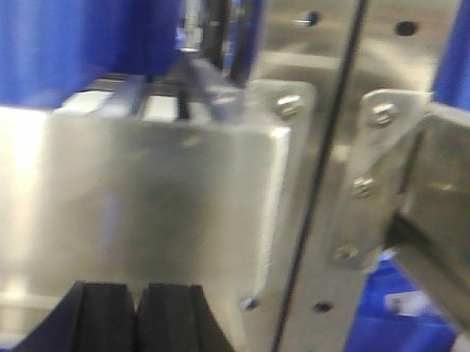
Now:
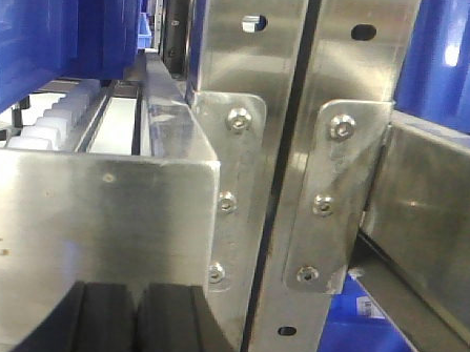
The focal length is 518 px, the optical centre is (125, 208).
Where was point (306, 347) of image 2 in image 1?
[340, 324]
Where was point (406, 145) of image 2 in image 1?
[442, 131]
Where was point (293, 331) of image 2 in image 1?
[329, 307]
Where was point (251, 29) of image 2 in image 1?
[304, 24]
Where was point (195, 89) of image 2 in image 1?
[246, 79]
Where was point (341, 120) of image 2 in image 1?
[382, 108]
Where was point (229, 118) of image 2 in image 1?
[279, 104]
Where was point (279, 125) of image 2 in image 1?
[324, 112]
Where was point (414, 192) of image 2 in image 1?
[449, 174]
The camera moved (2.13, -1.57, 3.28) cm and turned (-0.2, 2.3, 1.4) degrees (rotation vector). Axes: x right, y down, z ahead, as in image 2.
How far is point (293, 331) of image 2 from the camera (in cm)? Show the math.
Same point in image 1: (329, 307)
Lens distortion: small
Corrected for the turn = (329, 307) rotated by (0.2, -2.3, -1.4) degrees = (308, 299)
Disparity in y = 299 − 331 = -32 px
Pixels from centre = 299 − 208 = 91 px
Depth = (focal length × move down − pixels from centre × move ahead) / disparity = (518 × (-1.57) − 91 × 3.28) / (-32) = (-813.26 − 298.48) / (-32) = -1111.74 / (-32) = 34.7 cm
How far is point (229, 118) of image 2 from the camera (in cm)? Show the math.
Same point in image 1: (279, 104)
Lens distortion: small
Corrected for the turn = (279, 104) rotated by (0.2, -2.3, -1.4) degrees = (254, 100)
Disparity in x = 254 − 229 = 25 px
Pixels from centre = 254 − 125 = 129 px
Depth = (focal length × move right − pixels from centre × move ahead) / disparity = (518 × 2.13 − 129 × 3.28) / 25 = (1103.34 − 423.12) / 25 = 680.22 / 25 = 27.2 cm
